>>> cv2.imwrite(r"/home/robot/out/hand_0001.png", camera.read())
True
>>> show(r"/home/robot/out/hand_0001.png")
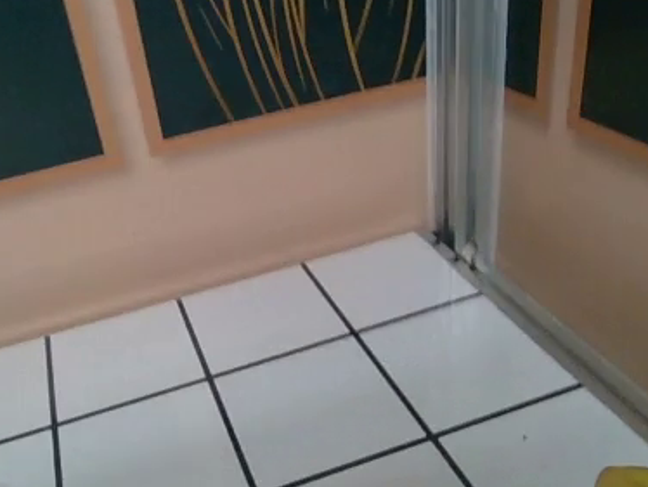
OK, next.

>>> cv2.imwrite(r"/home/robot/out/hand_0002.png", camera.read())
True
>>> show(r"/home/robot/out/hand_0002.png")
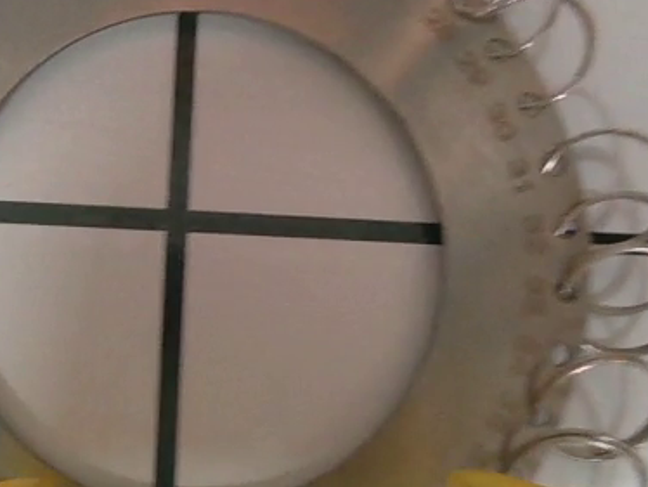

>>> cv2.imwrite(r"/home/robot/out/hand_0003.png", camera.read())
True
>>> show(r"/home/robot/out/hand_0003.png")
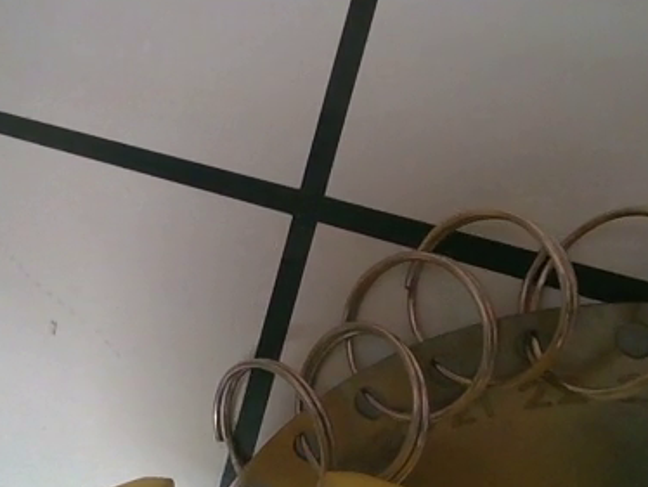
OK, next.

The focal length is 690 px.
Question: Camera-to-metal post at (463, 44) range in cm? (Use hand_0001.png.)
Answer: Maybe 52.1 centimetres.

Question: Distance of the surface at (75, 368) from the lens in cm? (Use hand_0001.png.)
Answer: Its depth is about 44.7 centimetres.

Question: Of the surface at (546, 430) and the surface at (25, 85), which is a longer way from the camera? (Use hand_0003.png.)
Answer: The surface at (25, 85) lies farther out.

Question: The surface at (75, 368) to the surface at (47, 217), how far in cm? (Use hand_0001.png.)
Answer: approx 11.3 centimetres

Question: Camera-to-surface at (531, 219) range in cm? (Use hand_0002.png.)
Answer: I'd say 13.4 centimetres.

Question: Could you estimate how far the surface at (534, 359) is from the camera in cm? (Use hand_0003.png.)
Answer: It's about 9.4 centimetres away.

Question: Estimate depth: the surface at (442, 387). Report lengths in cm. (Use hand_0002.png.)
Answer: 12.6 centimetres, roughly.

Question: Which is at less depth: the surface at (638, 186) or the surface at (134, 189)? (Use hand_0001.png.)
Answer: Pretty sure it's the surface at (638, 186).

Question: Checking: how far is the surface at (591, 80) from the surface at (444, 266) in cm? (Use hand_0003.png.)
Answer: 3.0 centimetres or so.

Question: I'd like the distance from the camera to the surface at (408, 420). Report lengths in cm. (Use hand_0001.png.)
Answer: About 39.0 centimetres.

